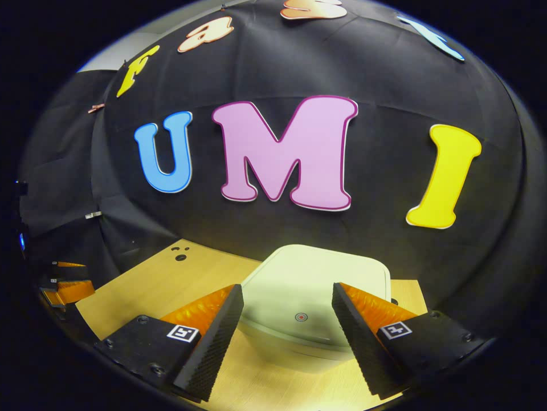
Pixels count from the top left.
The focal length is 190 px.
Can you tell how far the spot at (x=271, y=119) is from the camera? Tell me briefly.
About 0.371 metres from the camera.
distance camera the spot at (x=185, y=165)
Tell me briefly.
Close to 0.507 metres.
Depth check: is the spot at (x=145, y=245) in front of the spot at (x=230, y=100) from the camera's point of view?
Nope
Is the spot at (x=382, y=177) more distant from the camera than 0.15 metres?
Yep
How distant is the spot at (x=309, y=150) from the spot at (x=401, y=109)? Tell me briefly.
Around 0.235 metres, point to point.
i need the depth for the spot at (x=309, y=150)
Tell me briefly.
Looks like 0.374 metres.
